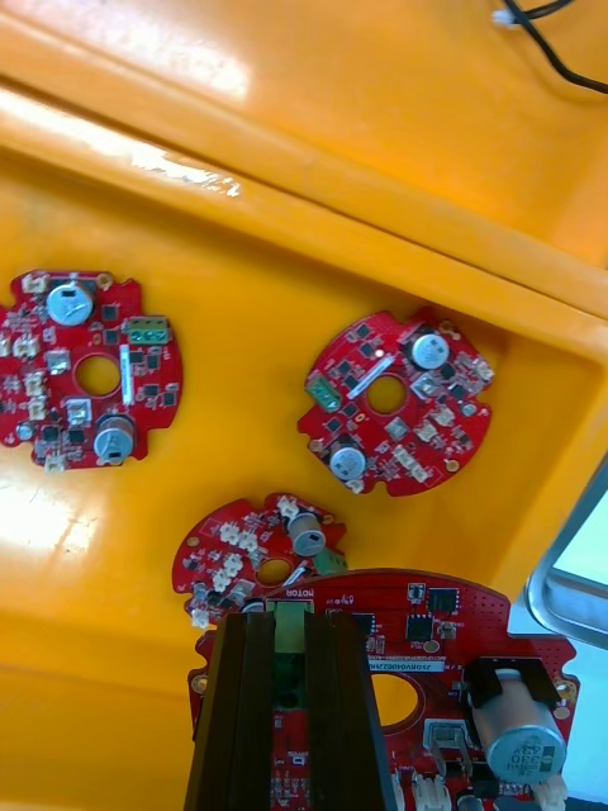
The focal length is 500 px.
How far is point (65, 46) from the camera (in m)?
0.14
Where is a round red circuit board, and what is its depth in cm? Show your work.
Pixel: (227, 559)
Edges: (173, 583), (332, 517)
Span in the image = sqrt((332 - 173)**2 + (583 - 517)**2) = 172 px
Physical span ~ 8.9 cm
Depth = focal length * physical span / span in the image = 500 * 8.9 / 172 = 25.9 cm
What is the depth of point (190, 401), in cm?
23.9
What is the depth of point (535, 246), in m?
0.17
